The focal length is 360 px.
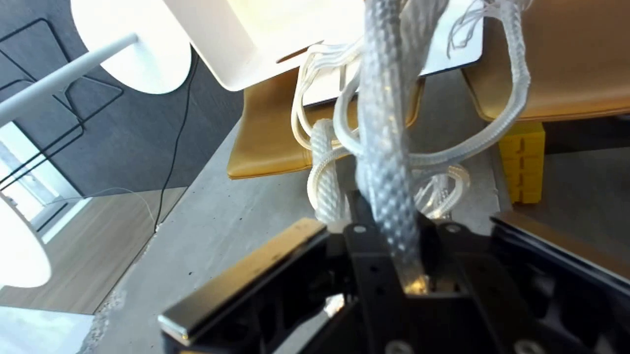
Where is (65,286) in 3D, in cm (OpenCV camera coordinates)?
(-138.7, 60.8, 201.2)

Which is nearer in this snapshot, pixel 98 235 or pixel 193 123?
pixel 193 123

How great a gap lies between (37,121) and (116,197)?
665 mm

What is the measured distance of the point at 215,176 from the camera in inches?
36.77

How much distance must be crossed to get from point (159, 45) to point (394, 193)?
1.780 m

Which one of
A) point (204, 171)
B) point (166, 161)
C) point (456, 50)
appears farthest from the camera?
point (166, 161)

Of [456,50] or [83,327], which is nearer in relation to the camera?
[456,50]

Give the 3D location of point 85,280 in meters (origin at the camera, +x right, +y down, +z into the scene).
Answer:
(-1.248, 0.566, 1.969)

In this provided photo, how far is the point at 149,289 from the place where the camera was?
70.6cm

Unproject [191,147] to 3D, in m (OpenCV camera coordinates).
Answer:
(-0.687, -0.168, 2.013)

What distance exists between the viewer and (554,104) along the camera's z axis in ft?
1.298

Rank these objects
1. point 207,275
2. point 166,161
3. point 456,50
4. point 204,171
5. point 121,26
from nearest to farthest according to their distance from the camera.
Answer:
point 456,50 < point 207,275 < point 204,171 < point 121,26 < point 166,161

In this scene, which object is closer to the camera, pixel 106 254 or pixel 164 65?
pixel 164 65

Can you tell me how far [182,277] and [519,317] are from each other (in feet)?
2.317

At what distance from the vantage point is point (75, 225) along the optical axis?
2.475 meters

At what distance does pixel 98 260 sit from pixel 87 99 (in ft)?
3.004

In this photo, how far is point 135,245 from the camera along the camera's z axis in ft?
6.601

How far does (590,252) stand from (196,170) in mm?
2162

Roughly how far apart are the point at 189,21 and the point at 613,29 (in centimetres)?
59.9

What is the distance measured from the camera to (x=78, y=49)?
1826 millimetres

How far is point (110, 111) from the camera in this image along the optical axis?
6.670 ft

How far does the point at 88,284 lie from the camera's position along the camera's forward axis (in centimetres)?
193.3

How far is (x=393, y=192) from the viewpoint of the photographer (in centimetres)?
13.7
